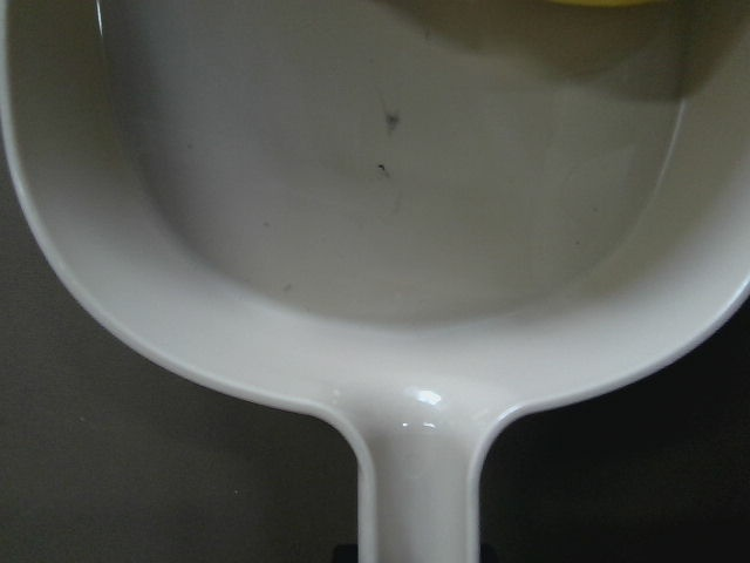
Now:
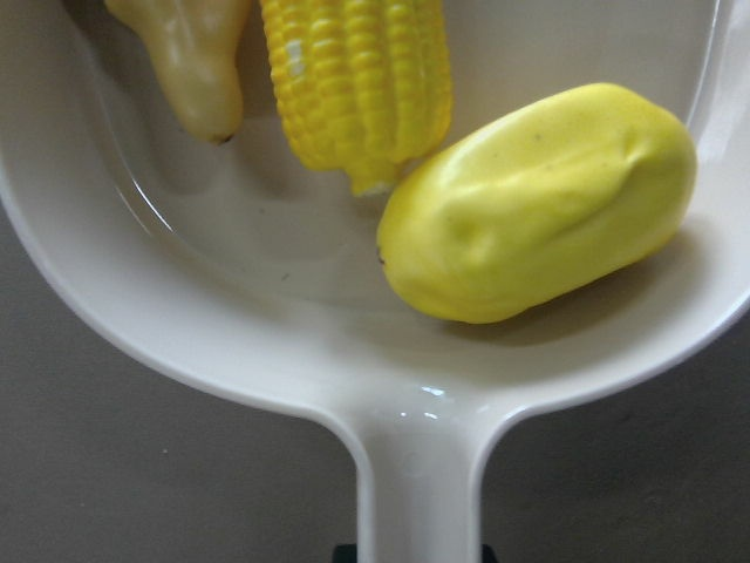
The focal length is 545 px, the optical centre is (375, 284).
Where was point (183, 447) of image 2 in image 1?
hidden
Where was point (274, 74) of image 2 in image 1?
out of view
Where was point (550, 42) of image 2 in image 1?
out of view
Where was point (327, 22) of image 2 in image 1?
out of view
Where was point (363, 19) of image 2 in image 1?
out of view
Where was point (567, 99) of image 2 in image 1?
out of view
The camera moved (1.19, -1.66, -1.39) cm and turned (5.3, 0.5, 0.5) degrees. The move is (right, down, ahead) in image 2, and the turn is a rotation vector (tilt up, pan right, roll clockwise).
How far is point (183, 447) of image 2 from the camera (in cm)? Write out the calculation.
Same point in image 1: hidden, so can't triangulate
Depth ≈ 20.1 cm
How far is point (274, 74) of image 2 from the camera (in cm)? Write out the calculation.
Same point in image 1: out of view, so can't triangulate
Depth ≈ 14.5 cm
